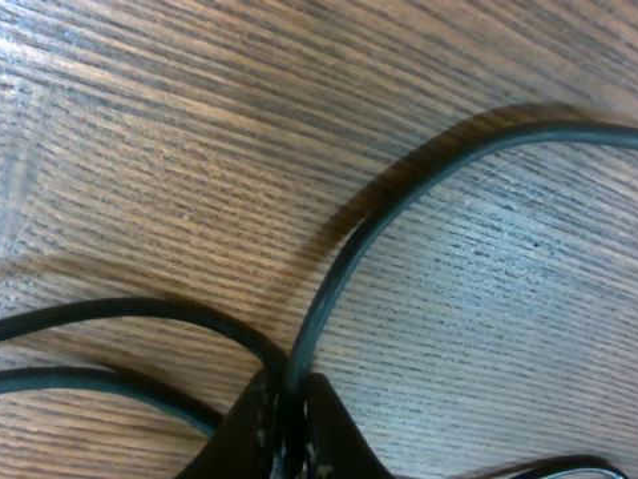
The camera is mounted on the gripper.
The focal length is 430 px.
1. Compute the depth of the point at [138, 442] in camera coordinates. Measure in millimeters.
Roughly 94 millimeters.
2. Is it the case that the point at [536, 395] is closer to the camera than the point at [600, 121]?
No
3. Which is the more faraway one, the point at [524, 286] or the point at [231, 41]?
The point at [524, 286] is the farther one.
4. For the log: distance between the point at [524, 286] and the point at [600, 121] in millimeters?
Roughly 38 millimeters.
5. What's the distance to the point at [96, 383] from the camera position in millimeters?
Around 85 millimeters.
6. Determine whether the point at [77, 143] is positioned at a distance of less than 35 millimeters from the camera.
No
